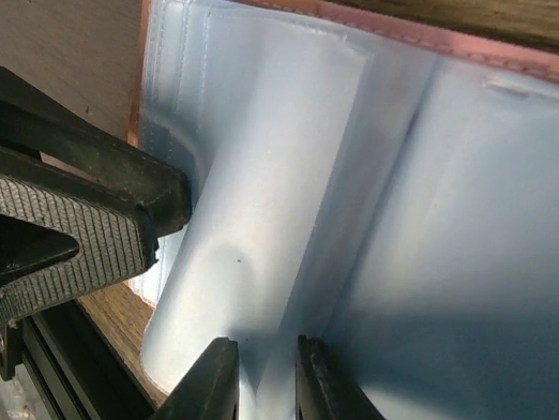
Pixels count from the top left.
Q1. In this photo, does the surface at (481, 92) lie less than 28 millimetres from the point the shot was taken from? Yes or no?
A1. No

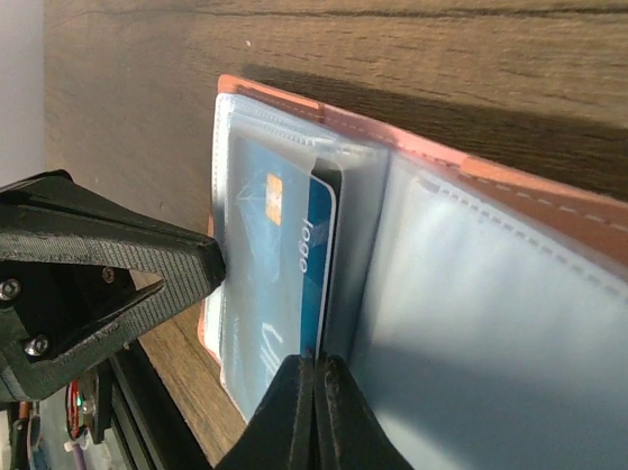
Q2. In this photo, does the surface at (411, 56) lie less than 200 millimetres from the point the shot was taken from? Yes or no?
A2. Yes

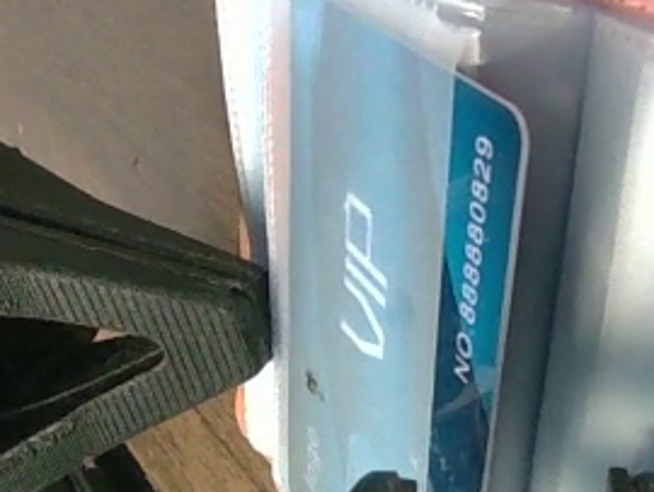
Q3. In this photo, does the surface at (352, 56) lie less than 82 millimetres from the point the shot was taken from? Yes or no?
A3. No

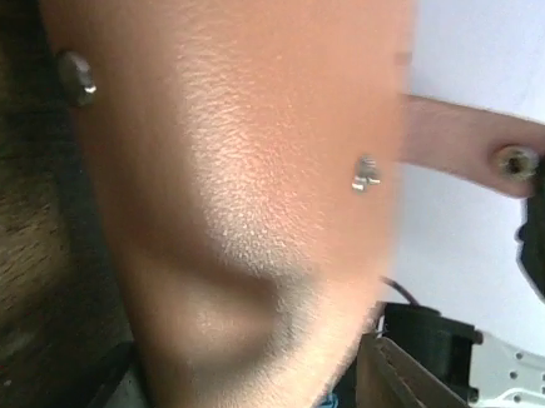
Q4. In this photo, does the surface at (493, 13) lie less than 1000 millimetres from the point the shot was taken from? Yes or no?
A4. Yes

